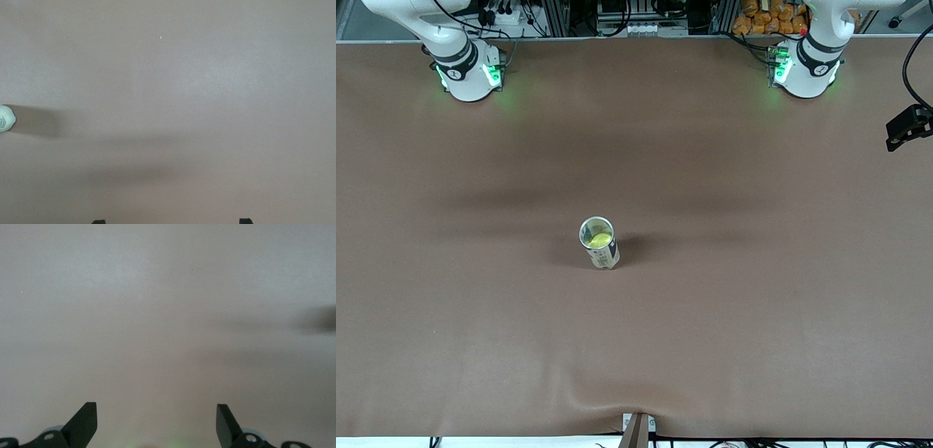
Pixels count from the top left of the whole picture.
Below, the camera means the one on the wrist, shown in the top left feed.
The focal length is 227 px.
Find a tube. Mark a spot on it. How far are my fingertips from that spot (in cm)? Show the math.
Where the fingertips would meet: pixel (173, 223), depth ≈ 16.4 cm
Tube: pixel (5, 118), depth ≈ 56.5 cm
Forward = object depth - fingertip depth = 56.5 - 16.4 = 40.1 cm
Right of the fingertips ≈ -45.0 cm
Down from the fingertips ≈ -11.6 cm
Distance = √(forward² + right² + down²) = √(40.1² + (-45.0)² + (-11.6)²) = 61.4 cm
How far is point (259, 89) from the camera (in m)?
0.601
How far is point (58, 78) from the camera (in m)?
0.590
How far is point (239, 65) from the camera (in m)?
0.590
